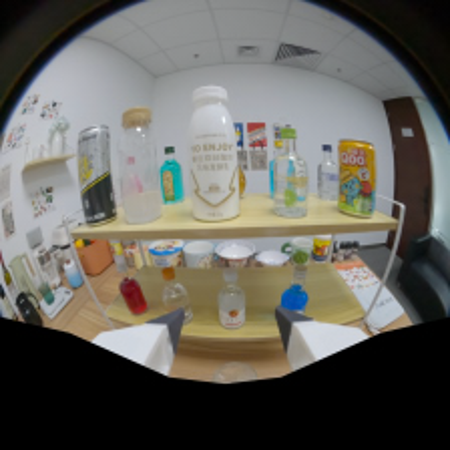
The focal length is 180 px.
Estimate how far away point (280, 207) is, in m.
0.180
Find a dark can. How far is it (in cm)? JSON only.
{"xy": [97, 173], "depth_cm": 17.9}
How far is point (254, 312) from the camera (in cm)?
26.3
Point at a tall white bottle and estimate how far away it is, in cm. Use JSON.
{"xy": [213, 153], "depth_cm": 15.6}
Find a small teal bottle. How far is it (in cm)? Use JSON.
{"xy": [171, 175], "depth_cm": 27.8}
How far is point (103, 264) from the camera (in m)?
0.655
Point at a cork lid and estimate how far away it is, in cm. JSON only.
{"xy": [137, 117], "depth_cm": 15.5}
